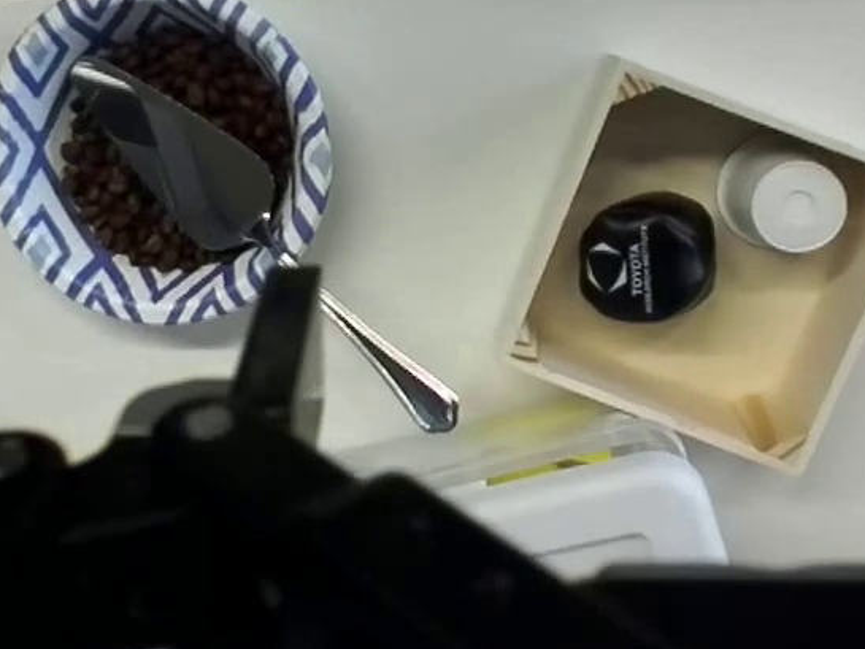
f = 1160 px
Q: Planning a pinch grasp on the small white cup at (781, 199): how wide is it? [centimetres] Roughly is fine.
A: 5 centimetres
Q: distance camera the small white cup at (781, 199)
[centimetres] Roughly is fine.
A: 47 centimetres
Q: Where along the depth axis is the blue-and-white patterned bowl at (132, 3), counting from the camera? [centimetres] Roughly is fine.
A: 49 centimetres
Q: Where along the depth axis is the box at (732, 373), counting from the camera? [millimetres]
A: 525 millimetres
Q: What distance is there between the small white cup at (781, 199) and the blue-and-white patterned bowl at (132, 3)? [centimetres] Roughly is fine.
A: 28 centimetres
